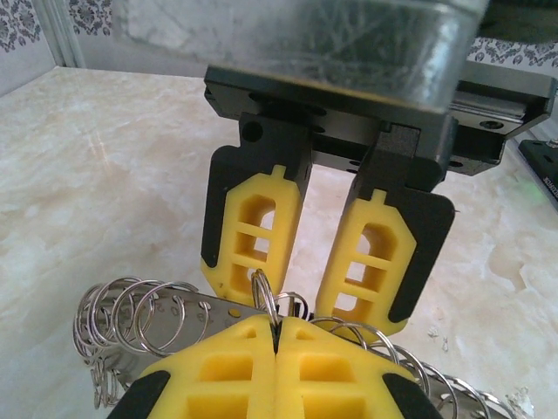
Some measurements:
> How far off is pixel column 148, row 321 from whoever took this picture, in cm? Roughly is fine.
Roughly 11cm.
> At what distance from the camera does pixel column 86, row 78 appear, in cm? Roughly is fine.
Roughly 56cm.
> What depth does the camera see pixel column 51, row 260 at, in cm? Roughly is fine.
Roughly 27cm.
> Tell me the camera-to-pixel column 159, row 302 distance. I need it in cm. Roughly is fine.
Roughly 11cm.
